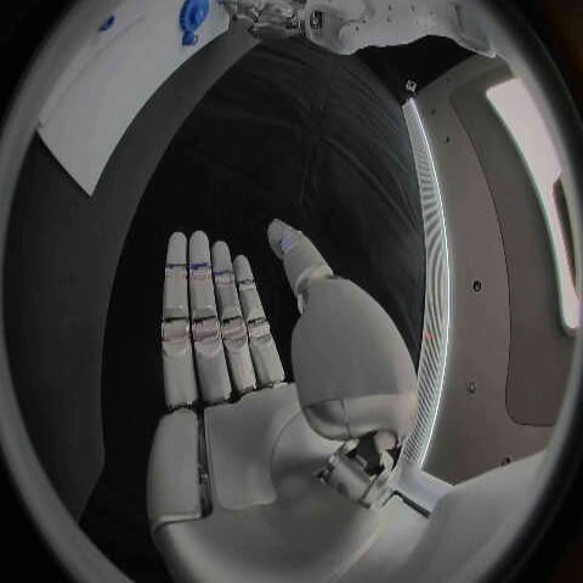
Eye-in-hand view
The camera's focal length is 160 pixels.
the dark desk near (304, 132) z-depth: 73.6 centimetres
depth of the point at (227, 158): 56.7 centimetres
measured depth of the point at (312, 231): 68.4 centimetres
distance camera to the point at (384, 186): 95.0 centimetres
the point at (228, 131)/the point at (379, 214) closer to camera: The point at (228, 131)
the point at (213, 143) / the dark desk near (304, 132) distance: 48.8 centimetres
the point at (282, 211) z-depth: 63.9 centimetres
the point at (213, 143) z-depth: 54.4 centimetres
